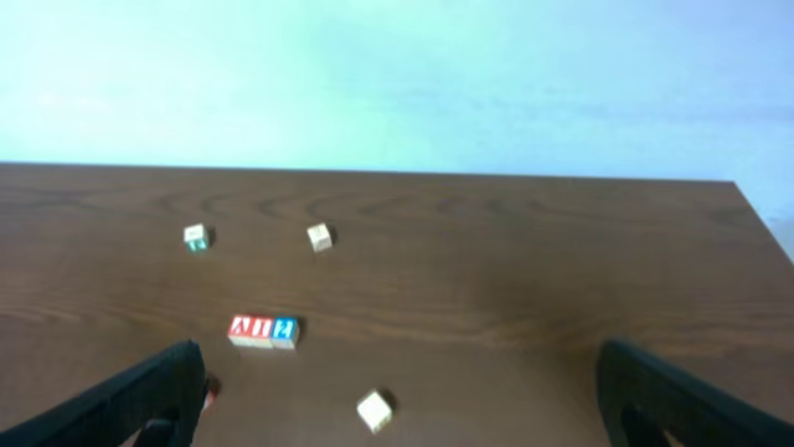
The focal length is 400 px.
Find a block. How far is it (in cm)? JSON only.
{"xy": [374, 409], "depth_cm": 47.8}
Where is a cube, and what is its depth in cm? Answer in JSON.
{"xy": [196, 234], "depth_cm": 66.5}
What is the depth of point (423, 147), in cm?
76.8
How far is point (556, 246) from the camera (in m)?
0.663
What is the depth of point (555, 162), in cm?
76.1
